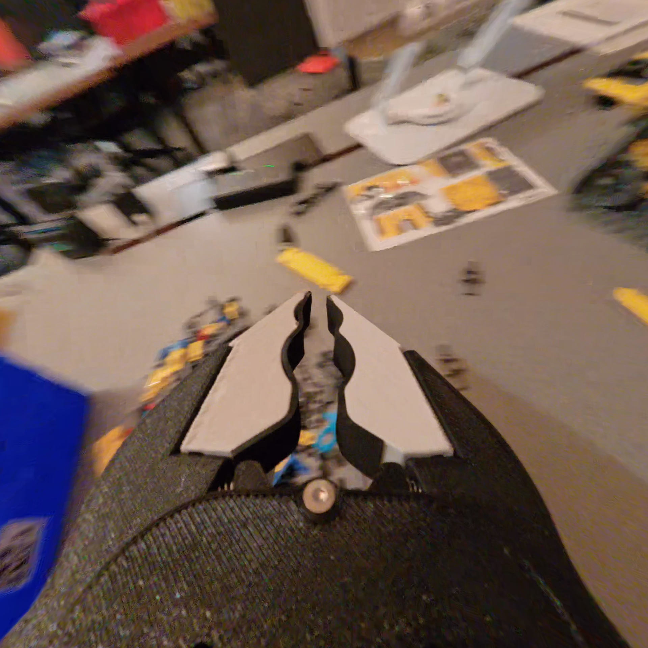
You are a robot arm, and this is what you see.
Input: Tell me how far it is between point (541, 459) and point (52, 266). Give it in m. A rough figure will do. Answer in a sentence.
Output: The distance is about 0.67 m.
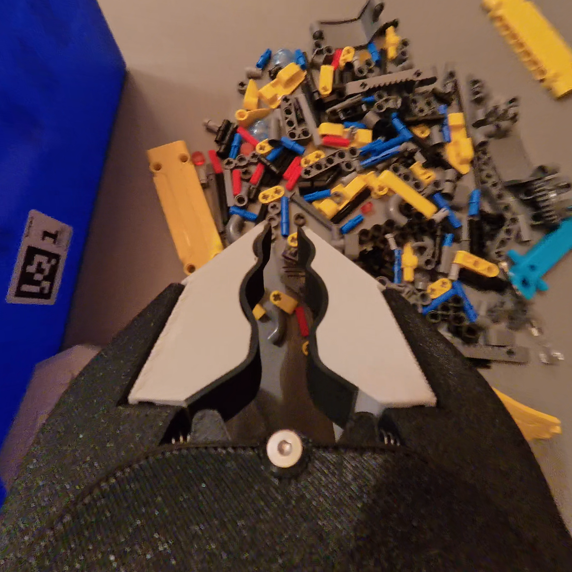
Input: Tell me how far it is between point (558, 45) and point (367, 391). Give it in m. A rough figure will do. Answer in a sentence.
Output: The distance is about 0.28 m.
